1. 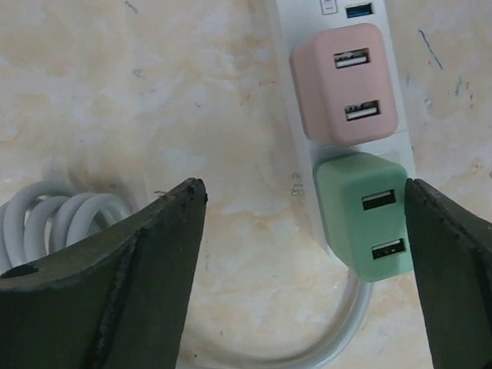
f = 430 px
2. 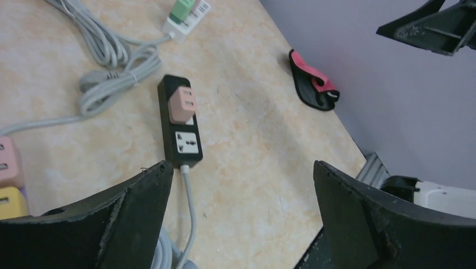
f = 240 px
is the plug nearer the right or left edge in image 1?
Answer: right
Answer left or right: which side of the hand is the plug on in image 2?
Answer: left
